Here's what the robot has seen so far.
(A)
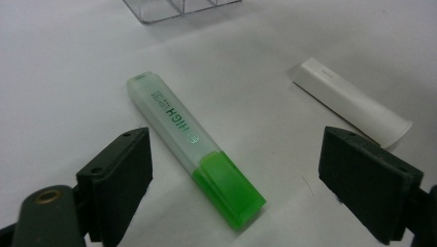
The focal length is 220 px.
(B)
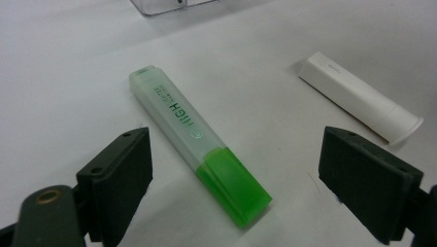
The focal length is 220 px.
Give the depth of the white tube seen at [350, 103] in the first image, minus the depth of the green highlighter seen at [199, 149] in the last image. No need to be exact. 41 mm
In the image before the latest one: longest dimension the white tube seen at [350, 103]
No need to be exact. 102 mm
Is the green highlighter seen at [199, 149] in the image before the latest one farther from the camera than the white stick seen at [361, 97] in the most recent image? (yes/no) no
